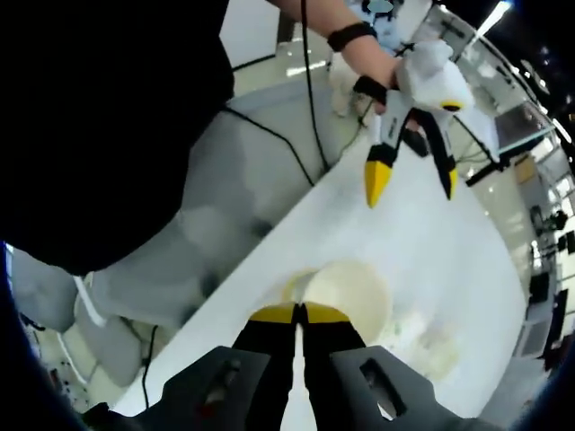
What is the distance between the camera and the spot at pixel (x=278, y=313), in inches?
The depth of the spot at pixel (x=278, y=313) is 3.8 inches.

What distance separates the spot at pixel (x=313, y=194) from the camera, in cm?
In this image, the depth of the spot at pixel (x=313, y=194) is roughly 32.8 centimetres.

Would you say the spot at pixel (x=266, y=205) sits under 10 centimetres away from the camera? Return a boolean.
False

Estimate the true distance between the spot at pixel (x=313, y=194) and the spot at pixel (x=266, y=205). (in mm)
The estimated distance from the spot at pixel (x=266, y=205) to the spot at pixel (x=313, y=194) is 83 millimetres.

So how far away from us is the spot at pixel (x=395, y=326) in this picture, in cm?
From the lens, the spot at pixel (x=395, y=326) is about 22.1 centimetres away.

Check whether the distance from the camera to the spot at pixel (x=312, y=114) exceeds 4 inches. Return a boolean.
True

